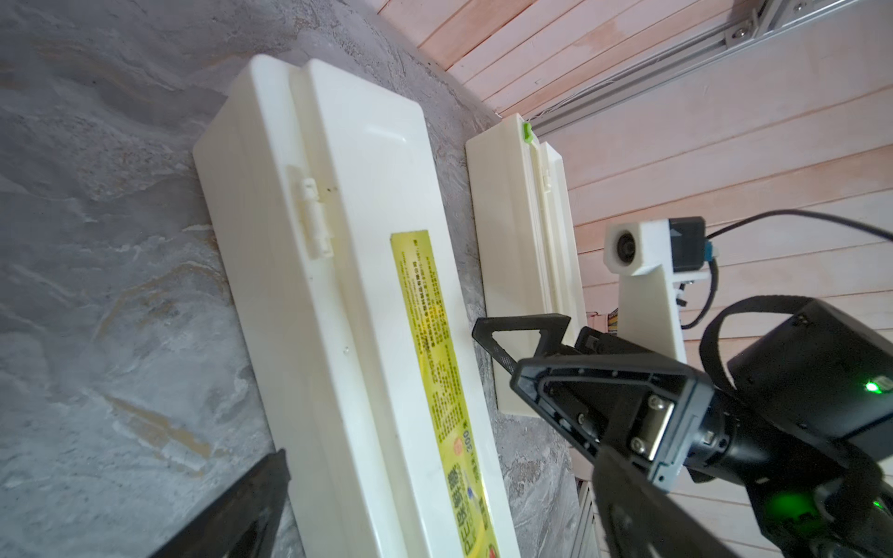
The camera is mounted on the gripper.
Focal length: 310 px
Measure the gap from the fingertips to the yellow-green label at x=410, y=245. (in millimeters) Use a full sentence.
Distance from the claw tips to the yellow-green label at x=410, y=245 is estimated at 89 mm.
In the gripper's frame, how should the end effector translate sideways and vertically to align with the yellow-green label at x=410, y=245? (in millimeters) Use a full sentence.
To center the yellow-green label at x=410, y=245 on the tool axis, the gripper moves 13 mm to the left and 36 mm up.
